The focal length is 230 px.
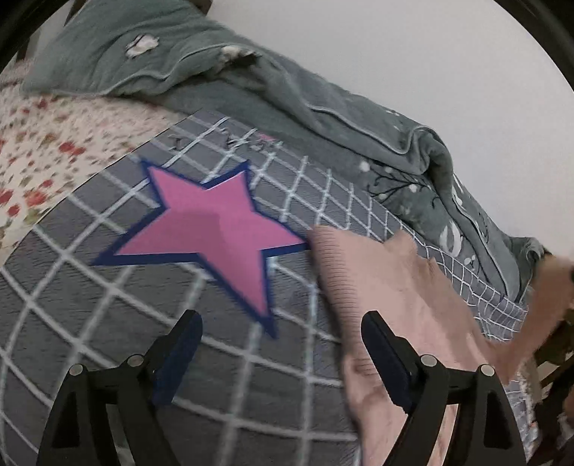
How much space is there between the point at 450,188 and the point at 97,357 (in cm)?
58.7

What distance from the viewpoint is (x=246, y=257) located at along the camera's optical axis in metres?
0.170

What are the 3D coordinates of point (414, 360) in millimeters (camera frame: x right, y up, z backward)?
(48, -47, -68)

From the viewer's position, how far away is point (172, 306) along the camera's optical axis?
0.113 m

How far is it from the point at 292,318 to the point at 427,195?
1.329 ft

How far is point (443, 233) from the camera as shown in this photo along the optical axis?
0.417 meters

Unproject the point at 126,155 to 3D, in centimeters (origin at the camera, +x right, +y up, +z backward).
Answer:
(-15.7, 8.1, -18.0)

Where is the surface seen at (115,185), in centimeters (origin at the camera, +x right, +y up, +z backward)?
(-14.0, 4.2, -14.9)

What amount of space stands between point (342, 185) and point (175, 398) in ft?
1.074

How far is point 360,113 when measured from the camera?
0.400 meters

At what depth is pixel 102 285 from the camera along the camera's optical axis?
97mm

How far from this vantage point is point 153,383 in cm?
5.5

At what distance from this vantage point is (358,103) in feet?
1.376

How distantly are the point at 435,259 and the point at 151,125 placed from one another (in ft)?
1.762

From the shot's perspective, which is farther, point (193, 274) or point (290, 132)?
point (290, 132)

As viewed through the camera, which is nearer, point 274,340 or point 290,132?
point 274,340

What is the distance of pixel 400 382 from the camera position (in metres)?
0.063

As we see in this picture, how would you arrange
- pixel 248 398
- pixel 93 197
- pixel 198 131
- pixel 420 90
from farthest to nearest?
pixel 420 90 > pixel 198 131 > pixel 93 197 > pixel 248 398

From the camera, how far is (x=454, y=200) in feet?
1.417

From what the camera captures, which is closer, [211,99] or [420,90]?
[211,99]

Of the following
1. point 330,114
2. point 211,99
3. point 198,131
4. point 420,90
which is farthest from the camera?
point 420,90

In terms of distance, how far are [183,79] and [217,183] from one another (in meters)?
0.242

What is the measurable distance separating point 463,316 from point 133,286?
1.537 feet
